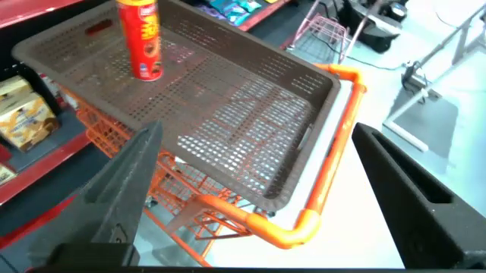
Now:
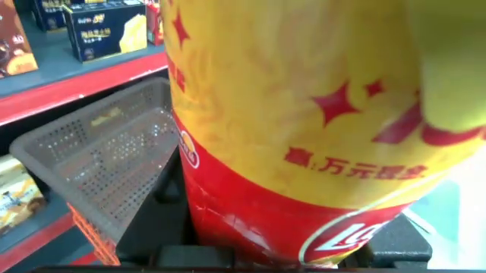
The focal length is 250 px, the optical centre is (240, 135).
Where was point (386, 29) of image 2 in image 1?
out of view
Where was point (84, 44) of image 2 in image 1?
out of view
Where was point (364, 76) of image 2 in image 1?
out of view
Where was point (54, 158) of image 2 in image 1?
[56, 68]
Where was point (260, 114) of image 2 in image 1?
out of view
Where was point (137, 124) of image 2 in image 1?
hidden
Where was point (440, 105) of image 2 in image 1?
out of view
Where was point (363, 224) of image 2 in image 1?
out of view
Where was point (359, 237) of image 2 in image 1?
out of view
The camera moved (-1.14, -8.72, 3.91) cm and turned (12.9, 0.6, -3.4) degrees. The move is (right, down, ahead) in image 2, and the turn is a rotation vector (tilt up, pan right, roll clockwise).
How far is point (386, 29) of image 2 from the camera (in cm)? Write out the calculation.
In image 1: out of view, so can't triangulate
Depth by eye ≈ 3.3 cm
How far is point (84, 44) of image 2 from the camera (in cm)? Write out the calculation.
In image 1: out of view, so can't triangulate
Depth by eye ≈ 48.3 cm
